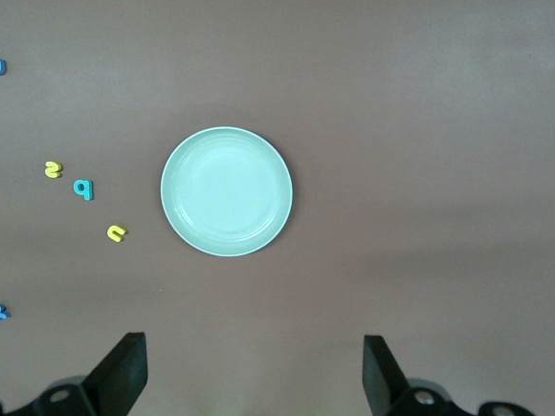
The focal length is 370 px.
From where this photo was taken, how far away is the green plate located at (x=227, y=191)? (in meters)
0.578 meters.
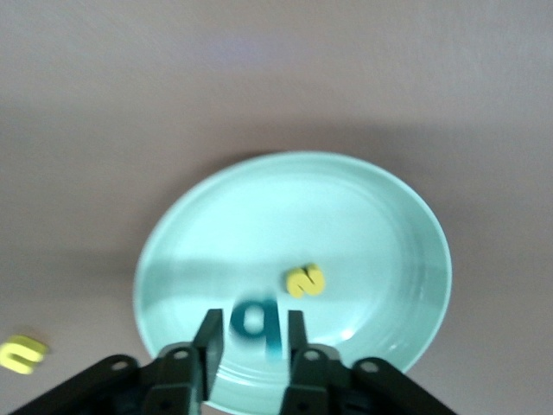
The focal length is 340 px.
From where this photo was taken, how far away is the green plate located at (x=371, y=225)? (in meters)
0.215 meters.
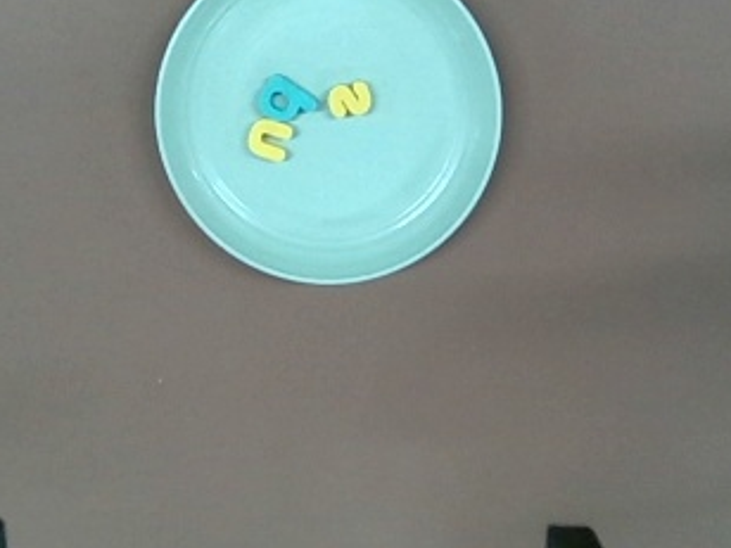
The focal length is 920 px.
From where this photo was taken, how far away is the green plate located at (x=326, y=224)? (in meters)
0.562 meters.
